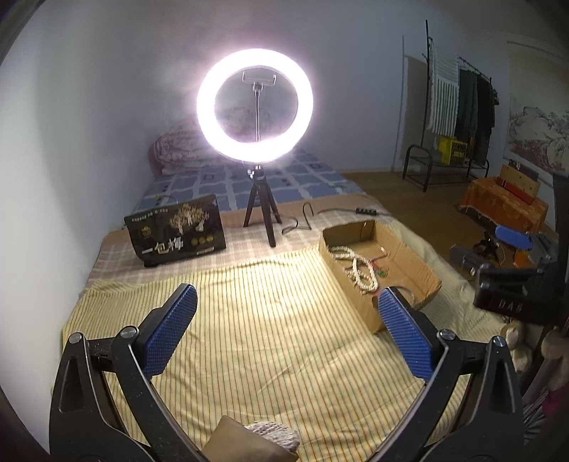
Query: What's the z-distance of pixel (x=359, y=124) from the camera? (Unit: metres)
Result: 1.83 m
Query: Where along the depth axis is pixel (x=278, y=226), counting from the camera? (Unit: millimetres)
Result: 640 mm
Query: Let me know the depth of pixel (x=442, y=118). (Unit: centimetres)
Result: 150 cm
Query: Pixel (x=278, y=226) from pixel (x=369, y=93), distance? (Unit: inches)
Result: 71 in
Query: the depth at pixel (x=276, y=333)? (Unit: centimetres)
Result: 35 cm
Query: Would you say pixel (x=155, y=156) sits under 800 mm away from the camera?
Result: no
